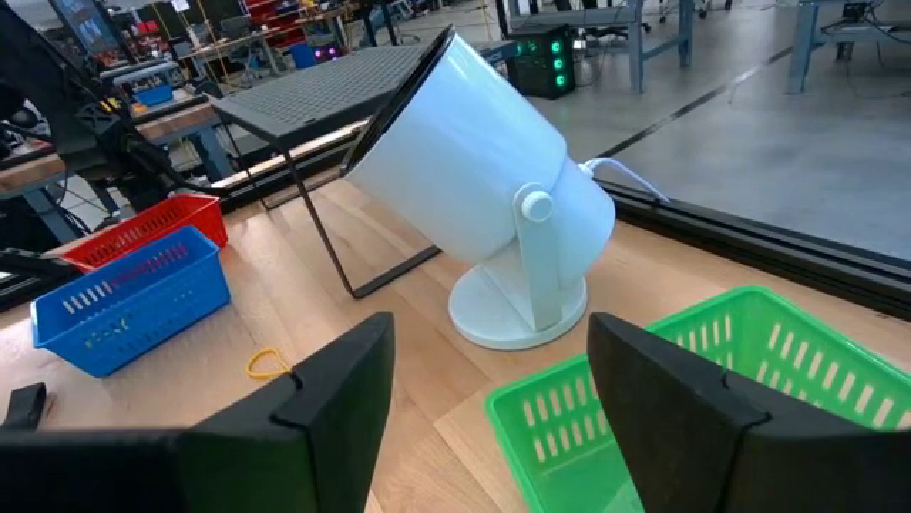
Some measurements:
Tell me: does a rightward step of the gripper take it toward the blue basket at (116, 312)?
Options: Yes | No
Answer:
No
Does the straight-line distance between the gripper's fingertips and the white cup-like lamp exceed 2in?
Options: Yes | No
Answer:
Yes
With the camera as the reference point, is the green basket at (748, 329) closer or farther than the blue basket at (116, 312)?
Options: farther | closer
Answer:
closer
To place the blue basket at (116, 312) at the green basket at (748, 329), which direction across the image would it travel, left or right?
Options: right | left
Answer:
right
vertically in the picture, does the white cup-like lamp go down or up to reach the blue basket at (116, 312)?
Options: up | down
Answer:
down
Which way, up or down in the image, would the white cup-like lamp have to slide to end up at the green basket at (748, 329)?
Options: up | down
Answer:
down
